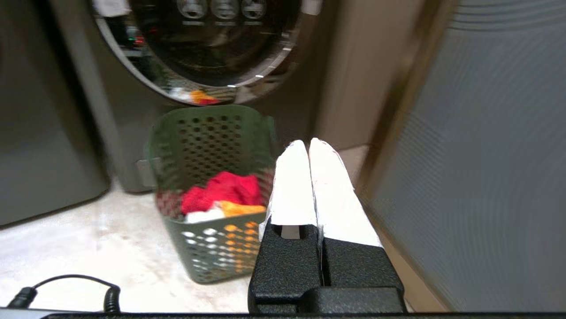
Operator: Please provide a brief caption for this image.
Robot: Robot gripper near a laundry basket
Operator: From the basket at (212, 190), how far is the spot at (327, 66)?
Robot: about 51.9 cm
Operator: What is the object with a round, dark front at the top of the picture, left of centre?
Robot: A front-loading laundry machine
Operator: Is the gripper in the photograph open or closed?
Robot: The gripper appears to be closed, with its two fingers together.
